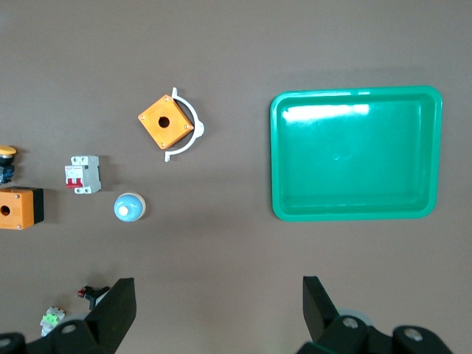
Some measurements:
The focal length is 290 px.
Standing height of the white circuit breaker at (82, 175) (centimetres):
6.4
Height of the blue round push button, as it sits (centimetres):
3.7
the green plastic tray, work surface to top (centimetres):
3.1
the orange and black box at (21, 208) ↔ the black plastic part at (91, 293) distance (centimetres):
23.5
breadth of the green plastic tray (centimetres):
32.6
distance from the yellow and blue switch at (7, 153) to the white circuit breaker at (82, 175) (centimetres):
19.3
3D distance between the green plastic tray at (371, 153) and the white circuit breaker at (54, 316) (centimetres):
79.2
